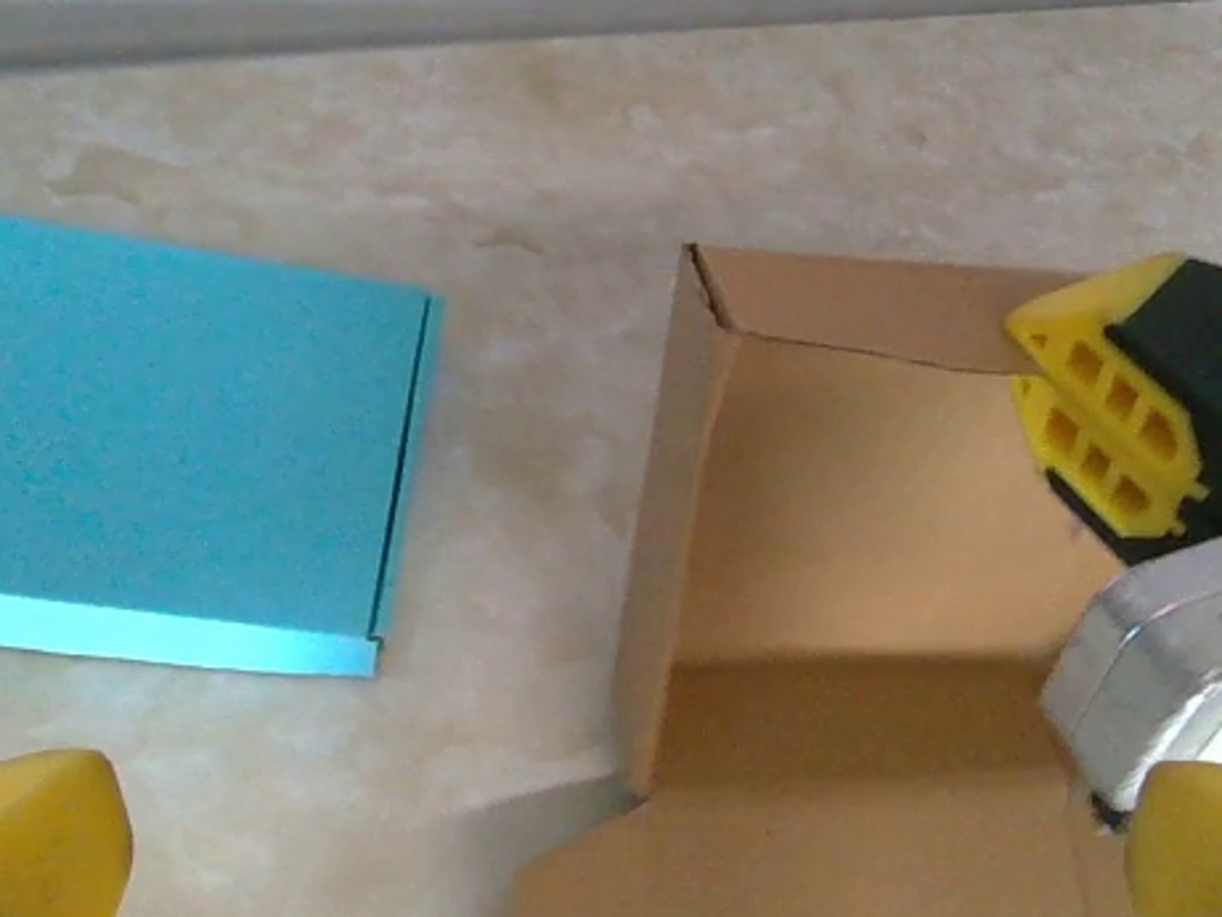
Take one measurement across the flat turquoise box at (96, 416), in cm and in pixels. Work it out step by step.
Real span: about 13.8 cm
Endpoints: (63, 653), (123, 235)
Span in pixels = sqrt((123 - 63)^2 + (653 - 235)^2) = 422 px
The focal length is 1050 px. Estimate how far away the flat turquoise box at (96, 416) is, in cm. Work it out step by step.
Distance = focal length * real span / span in pixels = 1050 * 13.8 / 422 = 34.3 cm
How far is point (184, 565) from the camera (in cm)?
30.1
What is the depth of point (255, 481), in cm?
31.9
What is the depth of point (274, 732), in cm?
31.2
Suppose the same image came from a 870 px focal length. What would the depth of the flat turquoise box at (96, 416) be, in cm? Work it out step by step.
Distance = focal length * real span / span in pixels = 870 * 13.8 / 422 = 28.5 cm
